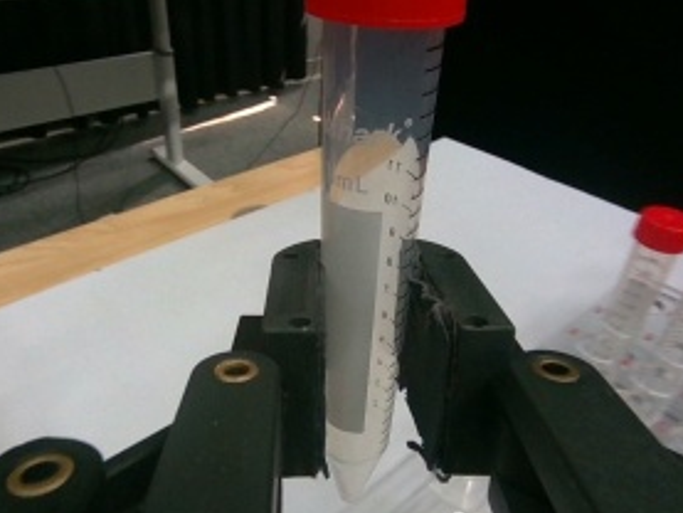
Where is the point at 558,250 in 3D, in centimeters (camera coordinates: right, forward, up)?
(17.0, 43.2, 0.5)

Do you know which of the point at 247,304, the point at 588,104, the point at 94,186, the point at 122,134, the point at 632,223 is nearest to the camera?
the point at 247,304

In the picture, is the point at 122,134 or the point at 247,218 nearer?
the point at 247,218

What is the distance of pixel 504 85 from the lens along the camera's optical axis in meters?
1.049

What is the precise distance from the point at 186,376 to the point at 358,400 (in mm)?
226

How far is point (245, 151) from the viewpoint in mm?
2018

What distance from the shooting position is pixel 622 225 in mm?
470

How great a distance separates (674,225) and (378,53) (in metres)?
0.197

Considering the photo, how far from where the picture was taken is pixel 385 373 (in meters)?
0.092

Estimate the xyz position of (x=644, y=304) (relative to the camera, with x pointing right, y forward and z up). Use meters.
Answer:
(0.132, 0.240, -0.021)

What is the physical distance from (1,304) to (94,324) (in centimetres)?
9.3

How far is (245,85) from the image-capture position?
96.11 inches

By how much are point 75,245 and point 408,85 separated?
427mm

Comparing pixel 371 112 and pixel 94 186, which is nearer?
pixel 371 112

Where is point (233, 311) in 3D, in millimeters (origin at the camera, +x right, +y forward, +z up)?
(-71, 344, -36)

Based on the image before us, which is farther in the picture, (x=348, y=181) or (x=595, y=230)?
(x=595, y=230)

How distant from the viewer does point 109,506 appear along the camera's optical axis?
0.059 m

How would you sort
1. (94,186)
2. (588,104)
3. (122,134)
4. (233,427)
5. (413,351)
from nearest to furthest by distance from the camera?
(233,427) < (413,351) < (588,104) < (94,186) < (122,134)

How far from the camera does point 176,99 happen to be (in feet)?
5.600

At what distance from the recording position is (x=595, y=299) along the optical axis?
38.3cm

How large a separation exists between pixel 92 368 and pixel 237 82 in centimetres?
229.9

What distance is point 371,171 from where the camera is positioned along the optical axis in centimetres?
6.9
